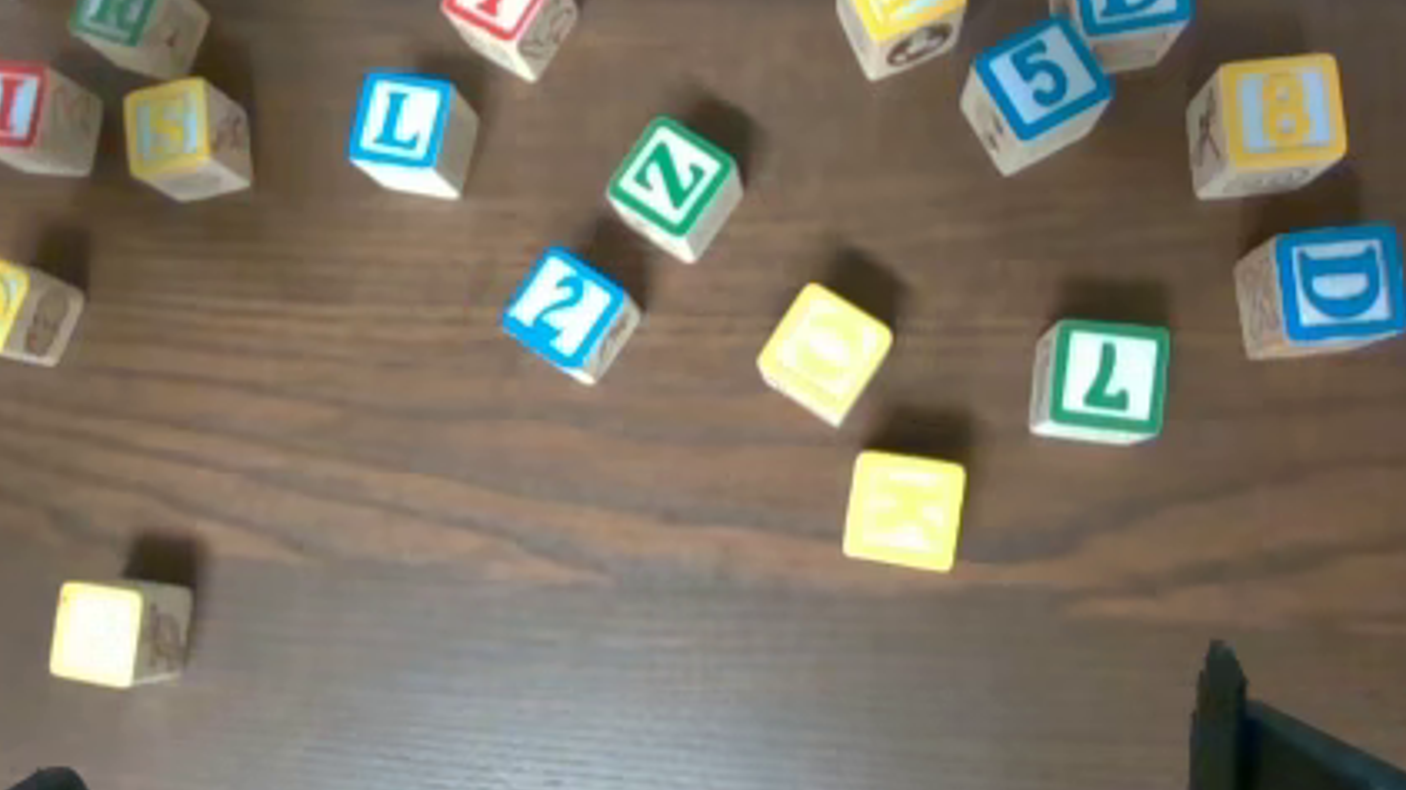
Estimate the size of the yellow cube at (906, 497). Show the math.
Real size: about 3.1 cm
Endpoints: (897, 565), (913, 456)
Size in pixels = sqrt((913 - 897)^2 + (565 - 456)^2) = 110 px
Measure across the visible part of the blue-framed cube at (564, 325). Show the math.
Real size: about 3.0 cm
Endpoints: (543, 358), (599, 275)
Size in pixels = sqrt((599 - 543)^2 + (358 - 275)^2) = 100 px
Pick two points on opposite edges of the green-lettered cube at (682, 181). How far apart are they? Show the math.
Real size: about 3.3 cm
Endpoints: (647, 234), (708, 143)
Size in pixels = sqrt((708 - 647)^2 + (234 - 143)^2) = 110 px
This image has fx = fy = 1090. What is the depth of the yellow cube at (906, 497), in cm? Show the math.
Distance = focal length * real size / size in pixels = 1090 * 3.1 / 110 = 30.7 cm
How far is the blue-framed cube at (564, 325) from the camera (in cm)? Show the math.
Distance = focal length * real size / size in pixels = 1090 * 3.0 / 100 = 32.7 cm
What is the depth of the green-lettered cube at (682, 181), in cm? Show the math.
Distance = focal length * real size / size in pixels = 1090 * 3.3 / 110 = 32.7 cm
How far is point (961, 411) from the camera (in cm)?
33.6
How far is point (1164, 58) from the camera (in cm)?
33.5
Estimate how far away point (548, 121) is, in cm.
37.0
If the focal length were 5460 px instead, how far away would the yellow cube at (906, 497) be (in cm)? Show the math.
Distance = focal length * real size / size in pixels = 5460 * 3.1 / 110 = 153.9 cm
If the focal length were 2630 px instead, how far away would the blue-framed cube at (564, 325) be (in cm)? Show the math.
Distance = focal length * real size / size in pixels = 2630 * 3.0 / 100 = 78.9 cm
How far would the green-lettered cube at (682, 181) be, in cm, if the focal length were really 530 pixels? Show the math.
Distance = focal length * real size / size in pixels = 530 * 3.3 / 110 = 15.9 cm
